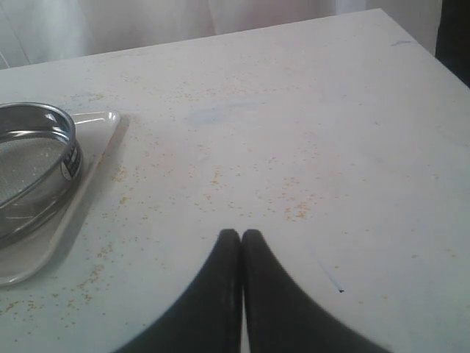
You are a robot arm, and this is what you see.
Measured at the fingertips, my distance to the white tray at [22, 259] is 282 mm.
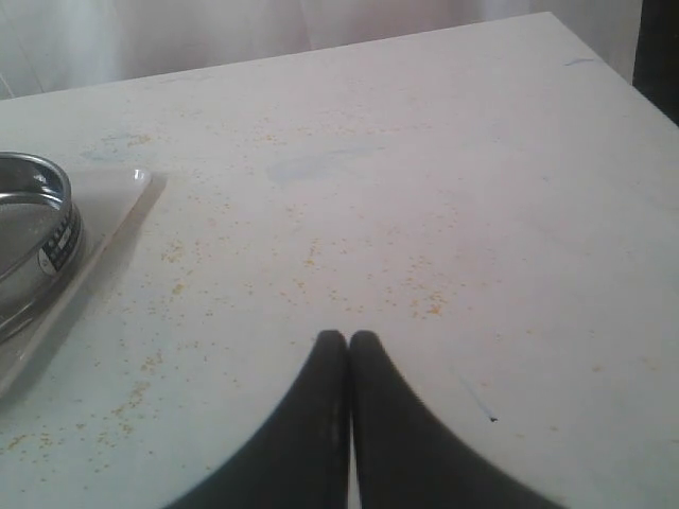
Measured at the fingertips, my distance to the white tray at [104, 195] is 413 mm.
